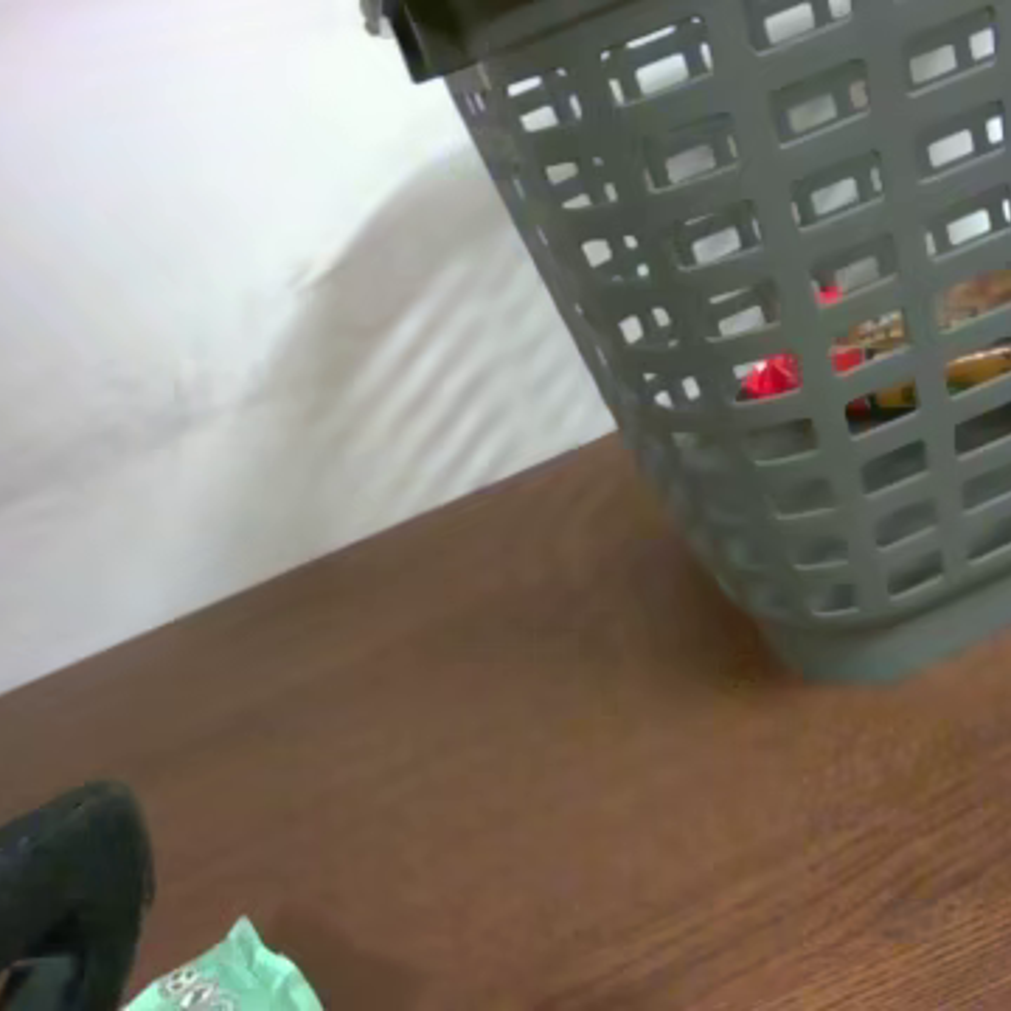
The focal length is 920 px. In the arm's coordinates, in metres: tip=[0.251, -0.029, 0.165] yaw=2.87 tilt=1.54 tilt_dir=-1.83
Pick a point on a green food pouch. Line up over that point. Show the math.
Green food pouch: at (240, 970)
Going straight down, the gripper lands: below the image
Offset right in the image ~ -0.194 m
Offset up in the image ~ 0.130 m
Image right, in the arm's axes = (cos(yaw), sin(yaw)) = (cos(2.87), sin(2.87)) = (-0.963, 0.268)
Image up, in the arm's axes = (-sin(yaw), cos(yaw)) = (-0.268, -0.963)
Move = offset right * image right + offset up * image up = -0.194 * (-0.963, 0.268) + 0.130 * (-0.268, -0.963) = (0.152, -0.177) m
Target = tip + move = (0.251, -0.029) + (0.152, -0.177) = (0.403, -0.206) m
Distance to move = sqrt(0.152**2 + (-0.177)**2) = 0.233 m
Already lined up (within 0.02 m)? 0.233 >= 0.02, so no
